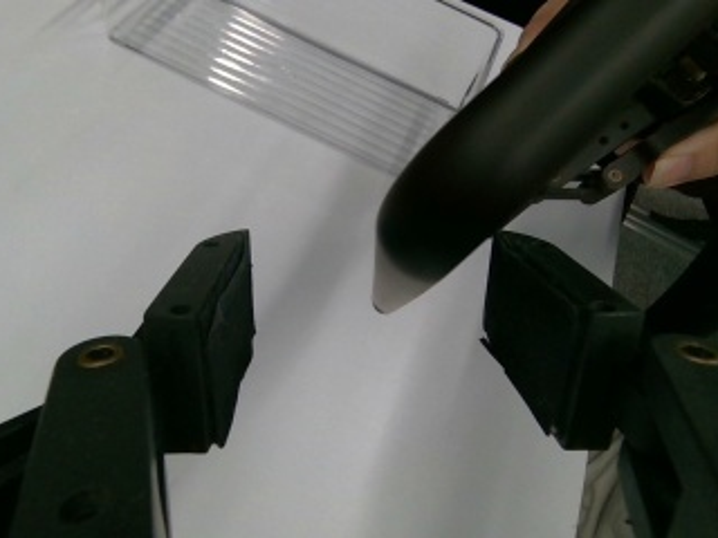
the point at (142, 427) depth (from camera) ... 59 millimetres
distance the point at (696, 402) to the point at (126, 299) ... 258 millimetres
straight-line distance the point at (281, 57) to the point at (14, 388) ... 283 millimetres
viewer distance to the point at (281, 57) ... 369 millimetres
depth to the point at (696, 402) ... 62 millimetres
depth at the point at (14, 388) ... 226 millimetres
